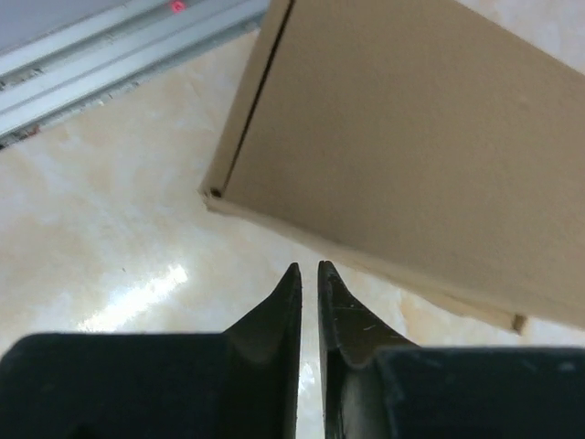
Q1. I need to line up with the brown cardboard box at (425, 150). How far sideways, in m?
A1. Right 0.039 meters

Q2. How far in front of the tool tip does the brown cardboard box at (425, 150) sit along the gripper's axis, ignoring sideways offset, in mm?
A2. 23 millimeters

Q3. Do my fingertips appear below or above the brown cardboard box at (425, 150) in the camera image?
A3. Below

